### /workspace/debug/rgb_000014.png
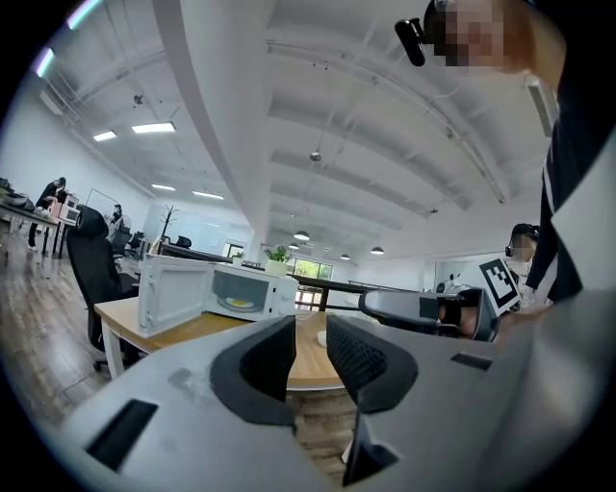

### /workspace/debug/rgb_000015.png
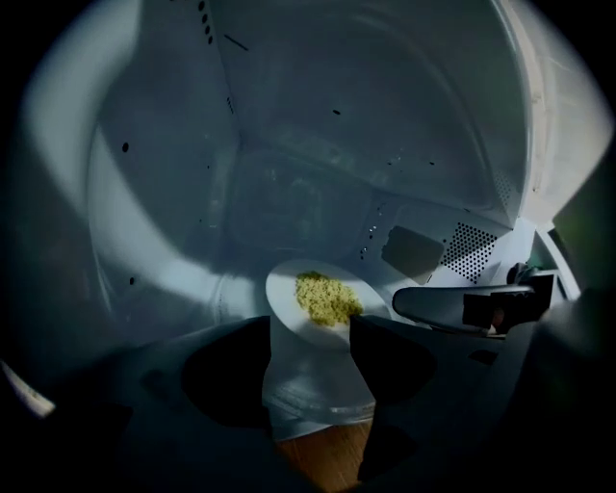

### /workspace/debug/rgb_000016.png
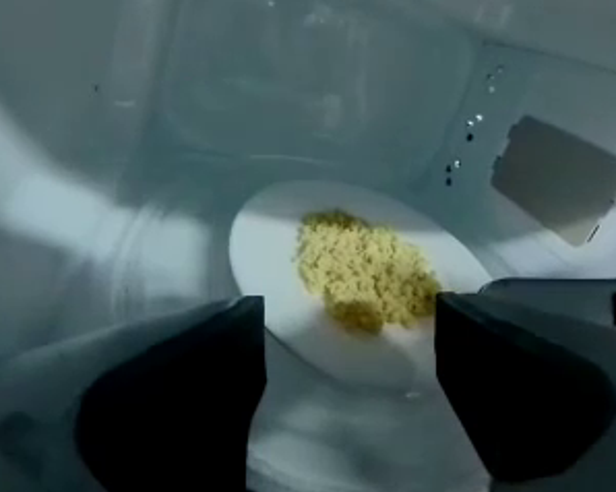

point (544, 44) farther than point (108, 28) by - 0.04m
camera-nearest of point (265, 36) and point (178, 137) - point (265, 36)
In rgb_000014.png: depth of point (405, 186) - 3.29m
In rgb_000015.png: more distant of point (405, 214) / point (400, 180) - point (405, 214)
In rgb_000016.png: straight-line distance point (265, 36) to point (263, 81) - 0.03m
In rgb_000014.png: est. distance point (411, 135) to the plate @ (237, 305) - 3.42m
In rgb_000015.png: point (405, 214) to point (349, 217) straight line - 0.11m
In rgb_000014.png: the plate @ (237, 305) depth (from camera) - 0.69m
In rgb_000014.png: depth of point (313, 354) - 0.46m
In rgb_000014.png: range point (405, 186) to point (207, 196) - 6.02m
